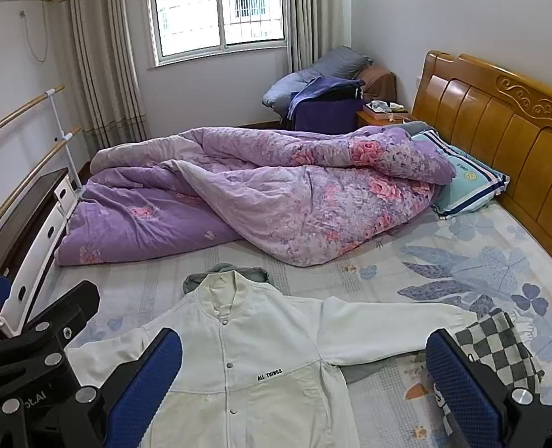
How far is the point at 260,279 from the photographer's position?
3.456ft

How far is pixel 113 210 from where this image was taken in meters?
1.281

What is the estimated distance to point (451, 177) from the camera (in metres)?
1.152

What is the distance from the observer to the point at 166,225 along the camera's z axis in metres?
1.186

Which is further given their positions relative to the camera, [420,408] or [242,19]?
[242,19]

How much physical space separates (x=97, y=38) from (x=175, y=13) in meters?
0.839

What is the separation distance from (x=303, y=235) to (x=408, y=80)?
5.786 feet

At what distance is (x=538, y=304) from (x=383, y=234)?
70.0 centimetres

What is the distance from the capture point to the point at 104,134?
299.3 cm

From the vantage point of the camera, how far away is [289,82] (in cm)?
270.0

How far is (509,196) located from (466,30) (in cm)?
100.1

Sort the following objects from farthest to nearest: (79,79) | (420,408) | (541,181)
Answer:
(79,79) → (541,181) → (420,408)

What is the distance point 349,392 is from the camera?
705mm

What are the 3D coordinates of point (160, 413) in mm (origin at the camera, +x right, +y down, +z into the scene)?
(-315, 486, 658)

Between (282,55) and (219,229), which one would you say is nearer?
(219,229)

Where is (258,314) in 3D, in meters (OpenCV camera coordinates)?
(-0.055, 0.269, 0.899)

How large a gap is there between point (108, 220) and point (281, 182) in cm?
77.6

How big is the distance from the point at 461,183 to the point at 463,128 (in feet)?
1.231

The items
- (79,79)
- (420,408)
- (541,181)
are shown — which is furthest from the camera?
(79,79)

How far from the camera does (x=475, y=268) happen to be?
0.993 metres

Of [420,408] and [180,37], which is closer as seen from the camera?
[420,408]

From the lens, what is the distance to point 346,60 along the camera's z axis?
98.49 inches

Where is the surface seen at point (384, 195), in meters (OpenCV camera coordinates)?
(0.408, -0.114, 1.122)
